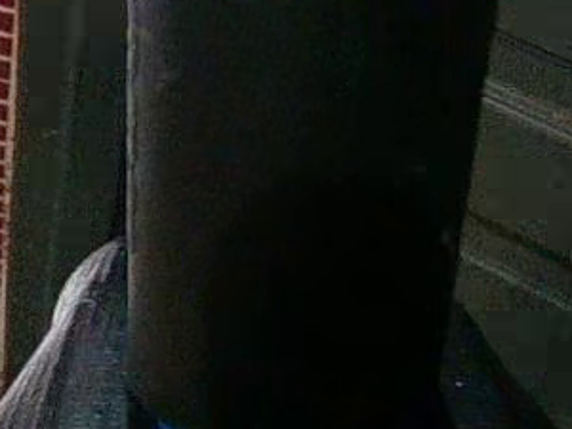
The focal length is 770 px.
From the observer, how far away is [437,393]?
0.07 meters

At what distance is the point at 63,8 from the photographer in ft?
1.62

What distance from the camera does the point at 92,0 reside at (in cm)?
49.2

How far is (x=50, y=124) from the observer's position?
1.829 ft

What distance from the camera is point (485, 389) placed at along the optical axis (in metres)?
0.07

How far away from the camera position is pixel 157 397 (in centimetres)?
6.2

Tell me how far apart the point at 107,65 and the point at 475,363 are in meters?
0.49

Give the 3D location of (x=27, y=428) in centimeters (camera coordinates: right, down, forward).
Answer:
(-2.1, 1.8, 6.2)

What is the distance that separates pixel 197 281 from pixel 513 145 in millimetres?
430

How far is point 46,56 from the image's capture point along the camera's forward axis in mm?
517

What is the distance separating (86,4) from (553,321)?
0.36 m

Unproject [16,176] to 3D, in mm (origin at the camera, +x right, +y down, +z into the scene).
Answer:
(-212, -30, 588)

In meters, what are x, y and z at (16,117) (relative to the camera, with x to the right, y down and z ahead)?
(-0.199, -0.072, 0.551)

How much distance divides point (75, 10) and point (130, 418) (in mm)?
476

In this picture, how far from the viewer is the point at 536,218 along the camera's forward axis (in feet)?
1.59

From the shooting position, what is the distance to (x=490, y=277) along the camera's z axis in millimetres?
518
